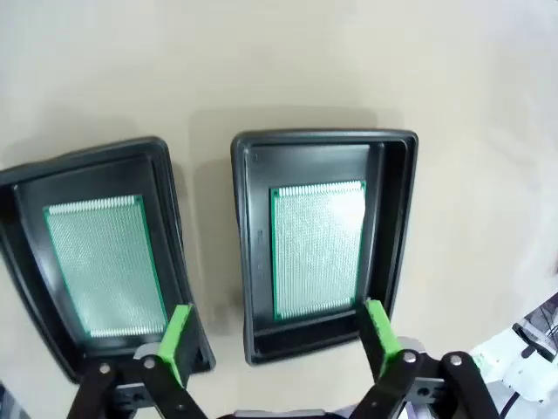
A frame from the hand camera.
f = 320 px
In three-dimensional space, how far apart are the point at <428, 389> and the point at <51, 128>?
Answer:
about 9.8 inches
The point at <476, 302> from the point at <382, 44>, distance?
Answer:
about 14.3 inches
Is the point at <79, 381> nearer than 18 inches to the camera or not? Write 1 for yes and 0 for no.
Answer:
1
